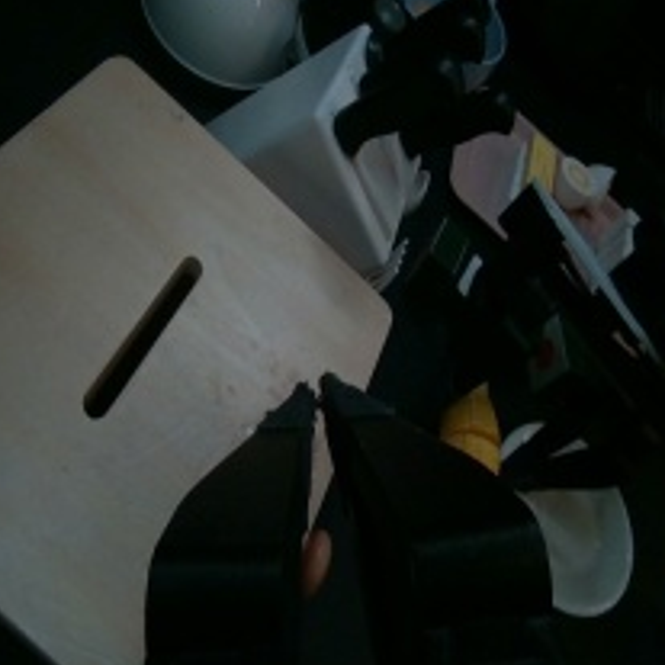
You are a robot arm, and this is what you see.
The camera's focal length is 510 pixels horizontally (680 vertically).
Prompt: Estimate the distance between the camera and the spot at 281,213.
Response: The image puts the spot at 281,213 at a depth of 17.4 centimeters.

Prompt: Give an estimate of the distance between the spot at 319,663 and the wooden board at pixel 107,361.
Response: From the spot at 319,663 to the wooden board at pixel 107,361 it is 13.3 centimeters.

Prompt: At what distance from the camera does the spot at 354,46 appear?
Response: Relative to the camera, the spot at 354,46 sits at a depth of 18.9 centimeters.

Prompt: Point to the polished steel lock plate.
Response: No polished steel lock plate in view, so I can't say.

